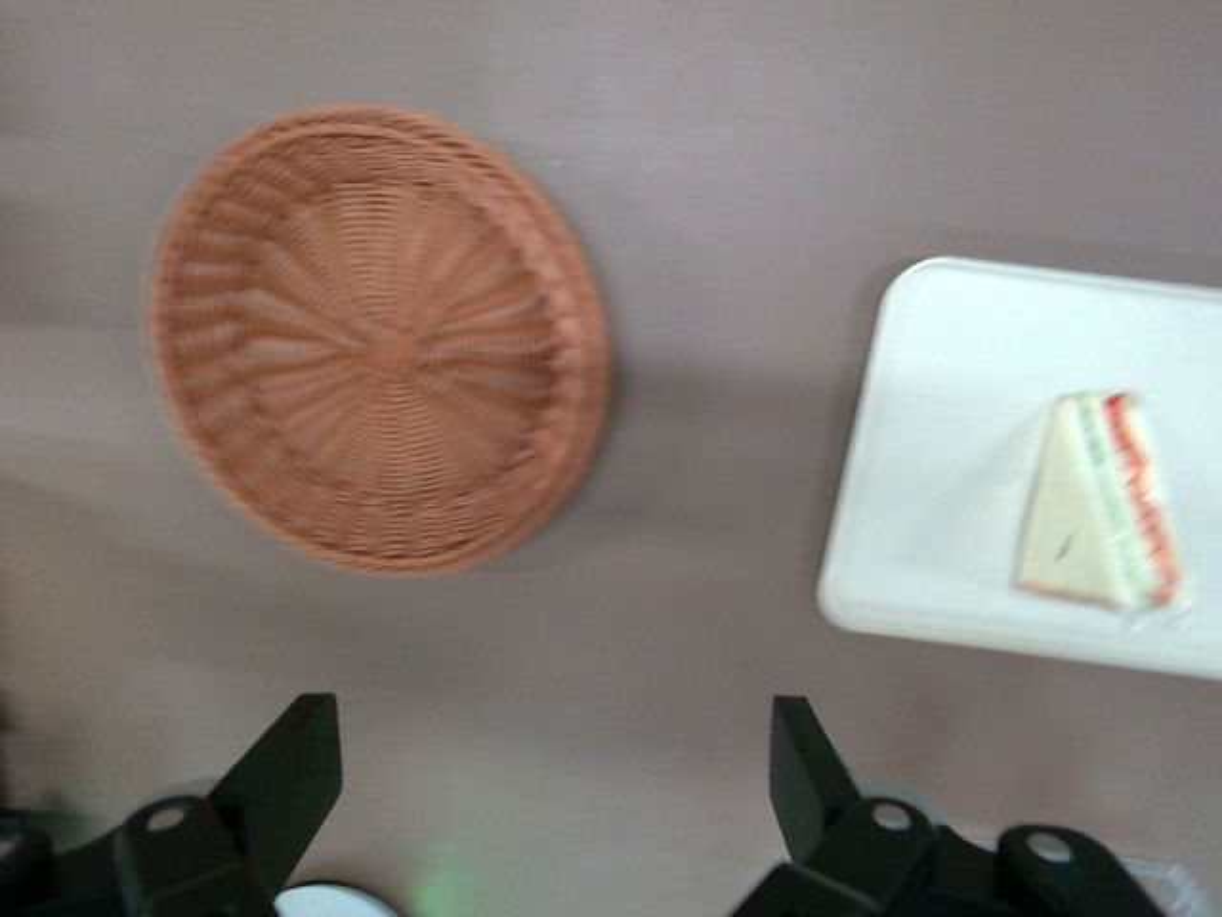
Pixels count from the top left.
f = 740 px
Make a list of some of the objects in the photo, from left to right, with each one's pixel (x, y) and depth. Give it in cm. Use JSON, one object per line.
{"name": "round wicker basket", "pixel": [380, 341], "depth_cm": 49.8}
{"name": "white tray", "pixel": [969, 360], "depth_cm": 48.8}

